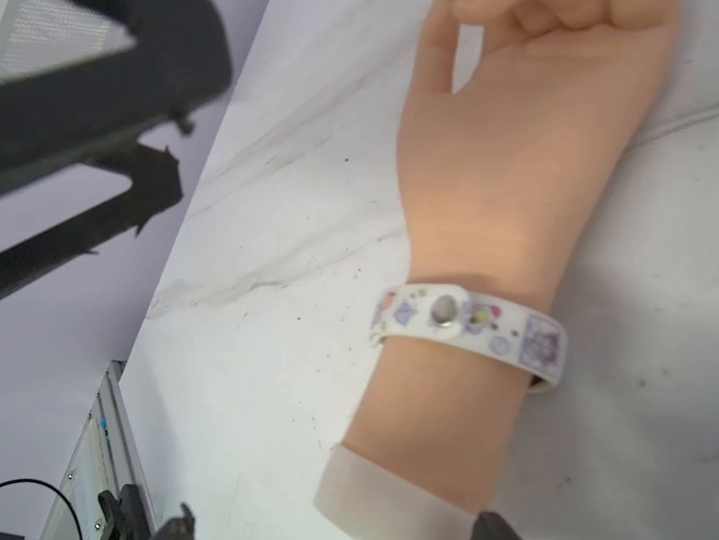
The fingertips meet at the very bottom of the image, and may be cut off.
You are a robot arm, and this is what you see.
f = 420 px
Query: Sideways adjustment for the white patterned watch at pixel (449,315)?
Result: 3.2 cm right
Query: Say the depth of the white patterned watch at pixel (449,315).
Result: ~11.4 cm
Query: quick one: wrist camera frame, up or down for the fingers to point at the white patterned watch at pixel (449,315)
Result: up
